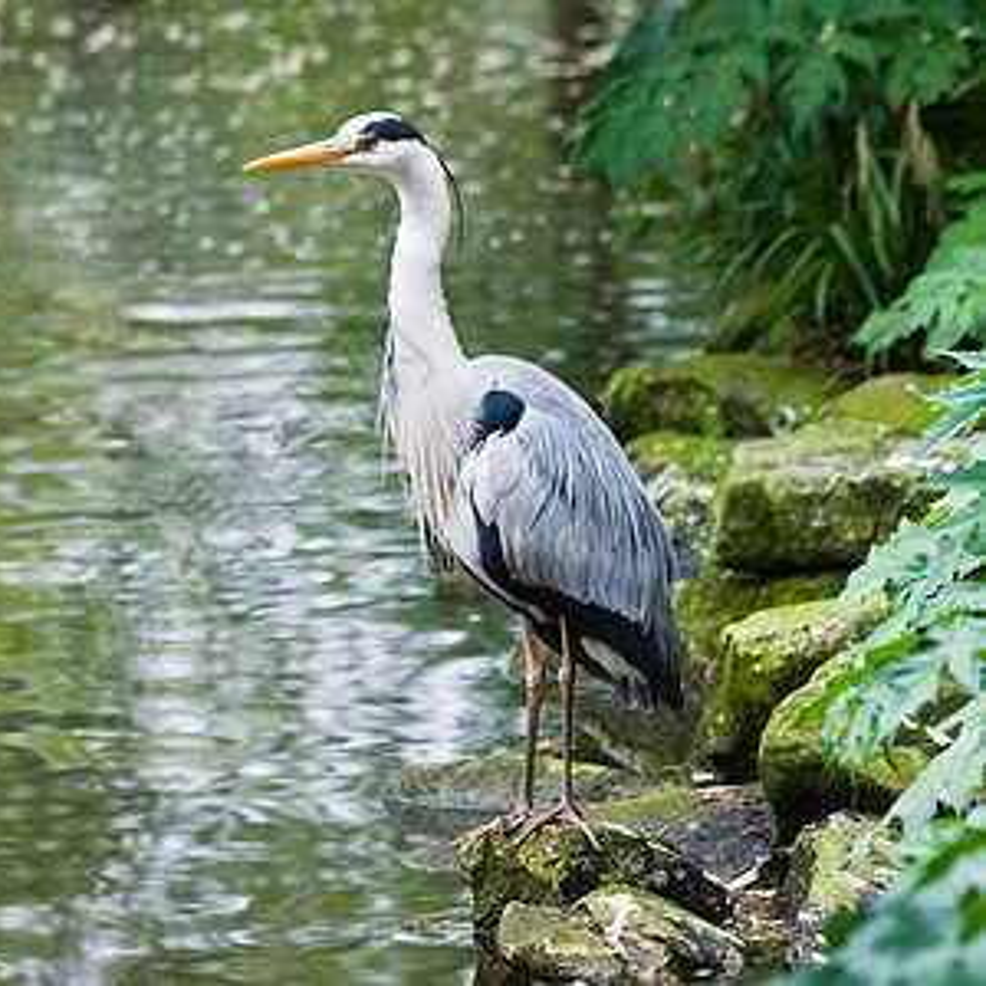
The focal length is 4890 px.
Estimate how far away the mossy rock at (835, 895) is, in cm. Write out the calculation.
Edge pixels: (897, 843), (790, 961)
Physical size ≈ 34.8 cm
Size in the image = √((897 − 790)² + (961 − 843)²) = 159 px
Depth = focal length × physical size ÷ size in the image = 4890 × 34.8 ÷ 159 = 1070.3 cm
